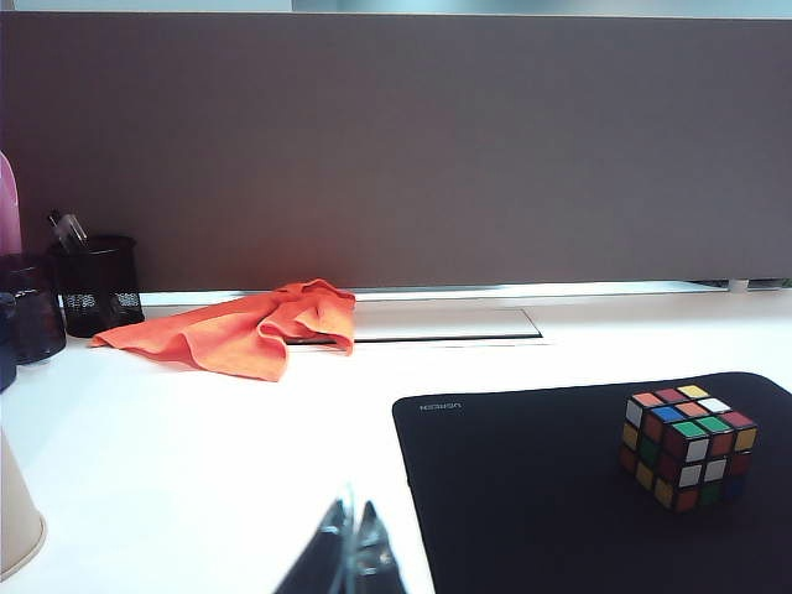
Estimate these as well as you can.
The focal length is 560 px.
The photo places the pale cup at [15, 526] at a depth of 327 mm.
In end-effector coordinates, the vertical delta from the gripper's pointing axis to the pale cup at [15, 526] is 196 mm down.
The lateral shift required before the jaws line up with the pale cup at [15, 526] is 221 mm left.
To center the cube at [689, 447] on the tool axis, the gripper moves 182 mm right and 169 mm down.
